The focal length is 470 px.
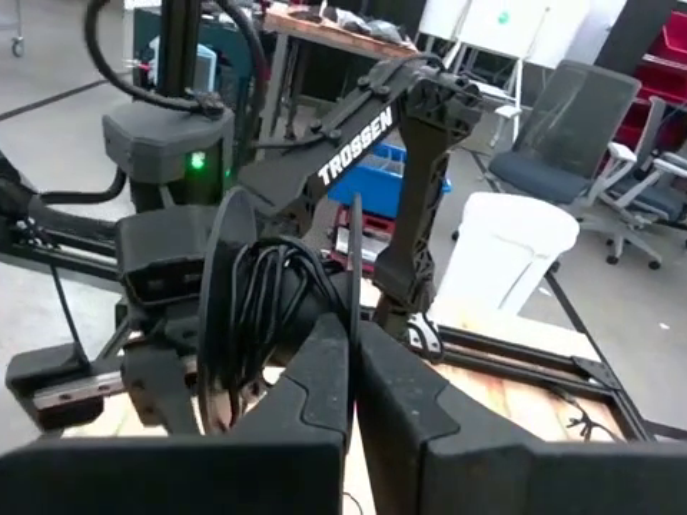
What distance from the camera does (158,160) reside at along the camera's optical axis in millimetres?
254

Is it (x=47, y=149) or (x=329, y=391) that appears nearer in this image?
(x=329, y=391)

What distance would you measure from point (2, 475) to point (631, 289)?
356.2 cm

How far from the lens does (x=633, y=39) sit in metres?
3.926

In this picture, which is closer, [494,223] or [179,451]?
[179,451]

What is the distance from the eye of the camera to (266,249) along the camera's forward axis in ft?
0.427

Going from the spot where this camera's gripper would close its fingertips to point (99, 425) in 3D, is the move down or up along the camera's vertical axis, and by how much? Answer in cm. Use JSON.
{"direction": "down", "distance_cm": 16.5}

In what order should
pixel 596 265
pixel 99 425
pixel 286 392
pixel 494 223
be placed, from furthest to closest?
pixel 596 265
pixel 494 223
pixel 99 425
pixel 286 392

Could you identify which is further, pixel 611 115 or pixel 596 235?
pixel 596 235

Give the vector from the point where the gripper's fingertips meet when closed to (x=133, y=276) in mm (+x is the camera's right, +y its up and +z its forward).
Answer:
(-106, 9, 111)

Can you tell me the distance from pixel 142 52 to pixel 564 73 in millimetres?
2392

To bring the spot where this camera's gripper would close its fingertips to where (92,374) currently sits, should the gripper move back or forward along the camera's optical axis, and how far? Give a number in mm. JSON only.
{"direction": "forward", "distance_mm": 136}

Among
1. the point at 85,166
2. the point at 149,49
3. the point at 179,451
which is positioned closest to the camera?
the point at 179,451

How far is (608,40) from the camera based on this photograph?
397.8cm

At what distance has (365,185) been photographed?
2099 mm

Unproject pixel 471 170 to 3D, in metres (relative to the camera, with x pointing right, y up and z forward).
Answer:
(1.126, 0.771, 4.220)

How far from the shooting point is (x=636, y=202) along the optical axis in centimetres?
335.7

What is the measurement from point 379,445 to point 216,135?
0.238 m

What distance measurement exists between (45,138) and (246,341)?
324.2 centimetres

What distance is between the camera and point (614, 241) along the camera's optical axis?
11.349 feet

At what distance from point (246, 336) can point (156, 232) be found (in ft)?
0.419

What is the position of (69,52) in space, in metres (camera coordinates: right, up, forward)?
(-2.669, 2.000, 4.273)

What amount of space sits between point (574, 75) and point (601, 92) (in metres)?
0.199

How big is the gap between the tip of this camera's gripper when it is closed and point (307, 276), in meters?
0.025

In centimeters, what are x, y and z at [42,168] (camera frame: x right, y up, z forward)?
(-165.9, 49.3, 240.7)

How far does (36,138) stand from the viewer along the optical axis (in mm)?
2672

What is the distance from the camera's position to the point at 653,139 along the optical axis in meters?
3.317
